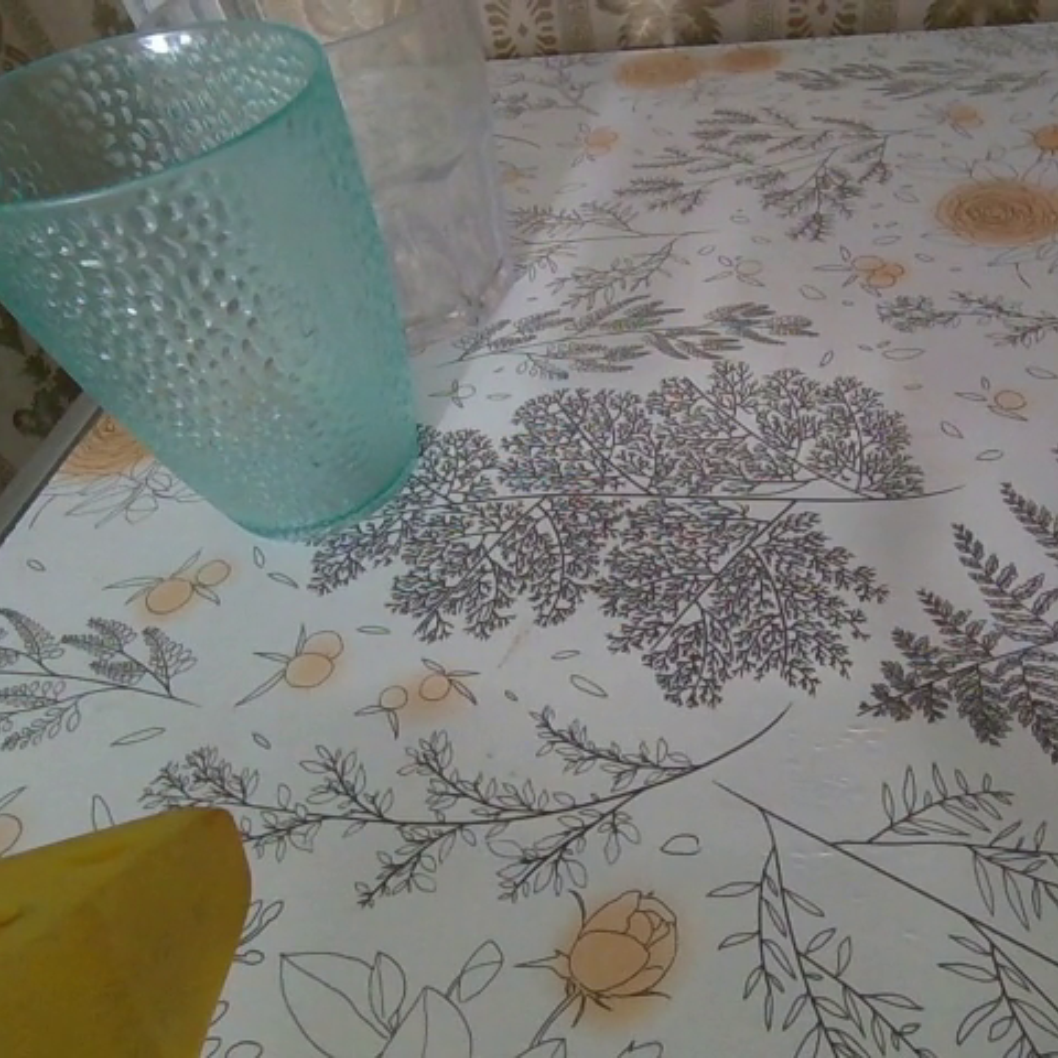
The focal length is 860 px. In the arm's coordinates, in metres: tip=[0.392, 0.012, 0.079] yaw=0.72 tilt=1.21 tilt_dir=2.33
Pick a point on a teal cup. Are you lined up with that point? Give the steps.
Teal cup: at (188, 265)
Where the gripper would land, going straight down: (707, 1004)
Gap right in the image: about -0.081 m
Gap up in the image: about 0.095 m
Image right, in the arm's axes = (cos(yaw), sin(yaw)) = (cos(0.72), sin(0.72)) = (0.752, 0.659)
Image up, in the arm's axes = (-sin(yaw), cos(yaw)) = (-0.659, 0.752)
Move = gap right * image right + gap up * image up = -0.081 * (0.752, 0.659) + 0.095 * (-0.659, 0.752) = (-0.124, 0.018) m
Goal = tip + move = (0.392, 0.012) + (-0.124, 0.018) = (0.268, 0.030) m
Length of the move = sqrt((-0.124)^2 + 0.018^2) = 0.125 m
Lined up (within 0.02 m)? 0.125 >= 0.02, so no
